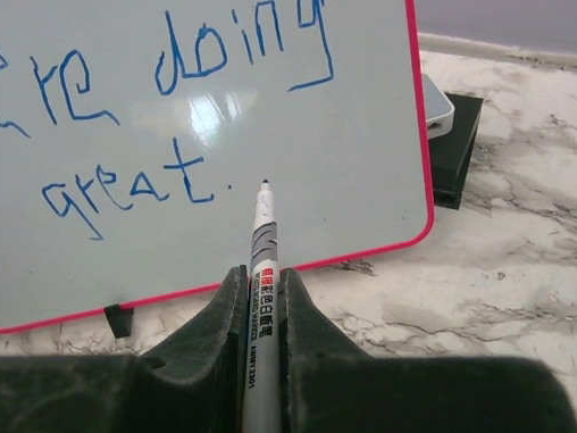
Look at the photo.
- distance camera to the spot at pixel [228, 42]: 29.8cm
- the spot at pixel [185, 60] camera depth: 30.2cm
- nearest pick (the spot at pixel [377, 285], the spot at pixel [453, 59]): the spot at pixel [377, 285]
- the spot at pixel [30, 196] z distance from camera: 34.2cm
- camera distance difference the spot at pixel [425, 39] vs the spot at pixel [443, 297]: 22.2cm
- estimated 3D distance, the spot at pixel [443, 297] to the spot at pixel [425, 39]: 37.7cm
